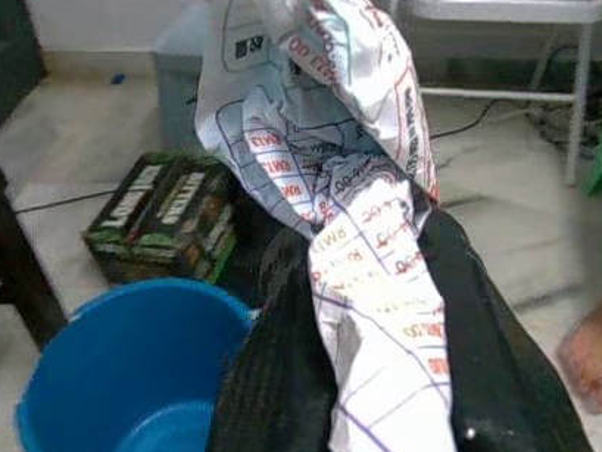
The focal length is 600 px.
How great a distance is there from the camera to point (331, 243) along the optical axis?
6.7 centimetres

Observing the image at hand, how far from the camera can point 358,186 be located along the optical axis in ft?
0.245

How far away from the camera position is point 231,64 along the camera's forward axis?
8.8 centimetres

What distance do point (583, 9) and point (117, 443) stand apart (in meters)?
1.035

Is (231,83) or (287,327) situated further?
(231,83)

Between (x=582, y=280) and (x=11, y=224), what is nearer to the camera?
(x=11, y=224)

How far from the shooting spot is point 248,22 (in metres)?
0.084

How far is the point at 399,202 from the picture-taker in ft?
0.233

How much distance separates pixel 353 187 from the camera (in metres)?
0.075

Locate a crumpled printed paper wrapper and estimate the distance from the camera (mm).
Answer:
[330,181], 80 mm

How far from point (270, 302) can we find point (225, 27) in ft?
0.137

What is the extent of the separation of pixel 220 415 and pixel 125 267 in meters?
0.987

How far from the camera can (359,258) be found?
0.066 m

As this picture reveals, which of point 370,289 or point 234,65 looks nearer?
point 370,289

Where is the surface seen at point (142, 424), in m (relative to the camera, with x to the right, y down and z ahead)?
(-0.231, 0.289, 0.888)

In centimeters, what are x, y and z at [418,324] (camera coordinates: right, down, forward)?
(1.2, 1.0, 6.1)

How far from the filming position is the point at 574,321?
100.4 centimetres

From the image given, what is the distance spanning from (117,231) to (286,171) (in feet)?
3.112
